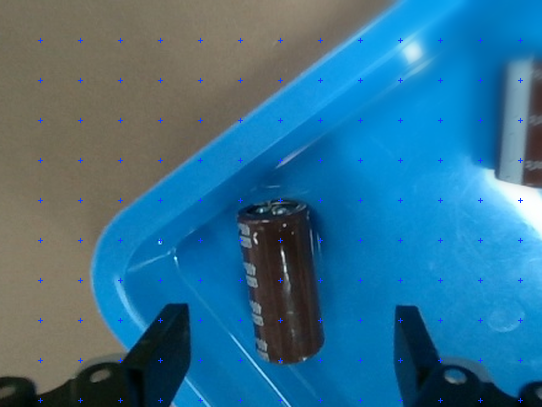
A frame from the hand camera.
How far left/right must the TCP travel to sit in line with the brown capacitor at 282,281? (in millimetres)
It comes to 5 millimeters left.
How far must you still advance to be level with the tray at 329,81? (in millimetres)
10 millimeters along the approach axis.
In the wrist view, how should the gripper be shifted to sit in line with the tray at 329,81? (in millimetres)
Move the gripper 13 millimeters right and 89 millimeters up.
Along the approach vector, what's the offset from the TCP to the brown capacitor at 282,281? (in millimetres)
Estimated 20 millimeters.
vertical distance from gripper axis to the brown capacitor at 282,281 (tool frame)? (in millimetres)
14 millimeters up.
